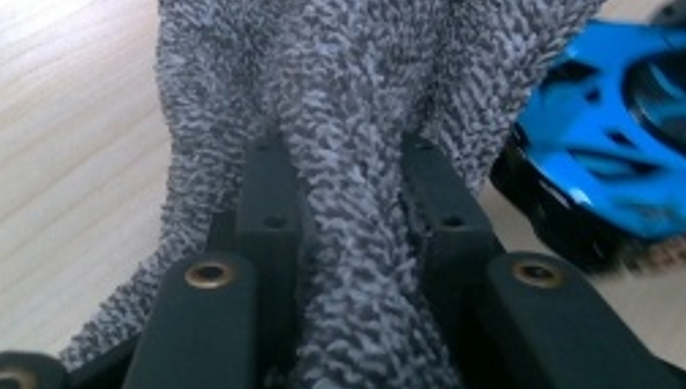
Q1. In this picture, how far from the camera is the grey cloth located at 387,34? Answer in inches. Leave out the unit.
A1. 3.9

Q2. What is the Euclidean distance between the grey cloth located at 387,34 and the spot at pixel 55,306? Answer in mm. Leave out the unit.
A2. 131

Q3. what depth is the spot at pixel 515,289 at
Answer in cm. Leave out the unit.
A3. 7.1

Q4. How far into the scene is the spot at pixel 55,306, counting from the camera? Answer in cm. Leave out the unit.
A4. 17.0

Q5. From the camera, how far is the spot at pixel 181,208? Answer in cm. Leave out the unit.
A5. 12.2

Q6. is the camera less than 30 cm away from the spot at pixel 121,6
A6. Yes.

